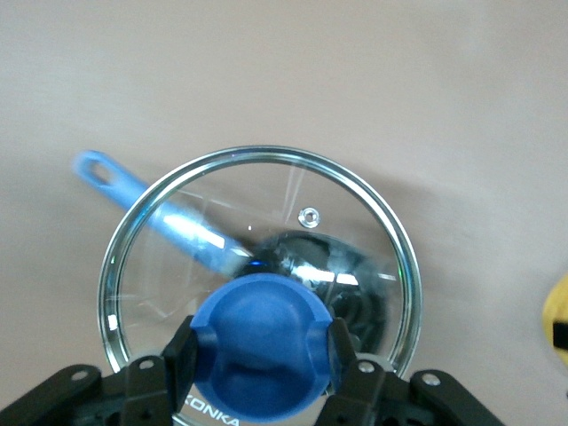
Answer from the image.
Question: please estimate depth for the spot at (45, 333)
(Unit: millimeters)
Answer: 399

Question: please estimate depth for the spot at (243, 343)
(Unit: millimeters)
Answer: 136

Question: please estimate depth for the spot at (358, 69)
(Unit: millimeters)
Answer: 411

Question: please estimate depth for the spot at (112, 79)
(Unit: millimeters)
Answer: 388

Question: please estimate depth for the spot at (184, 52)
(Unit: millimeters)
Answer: 393

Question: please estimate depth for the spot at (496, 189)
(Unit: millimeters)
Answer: 436

